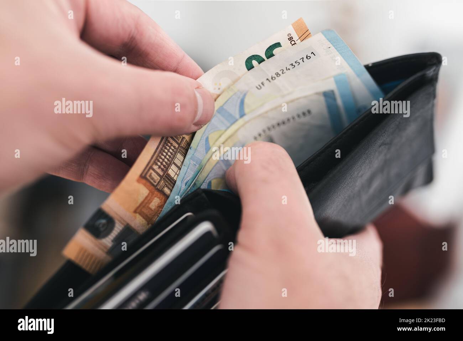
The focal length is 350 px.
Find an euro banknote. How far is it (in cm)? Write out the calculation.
Pixel: (161, 166)
Endpoints: (78, 264), (298, 20)
Size in pixels = sqrt((298 - 78)^2 + (264 - 20)^2) = 329 px
Physical size: about 13.0 cm
Distance from the camera = focal length * physical size / size in pixels = 350 * 13.0 / 329 = 13.8 cm
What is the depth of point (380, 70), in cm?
16.4
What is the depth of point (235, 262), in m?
0.124
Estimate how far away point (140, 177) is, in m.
0.135
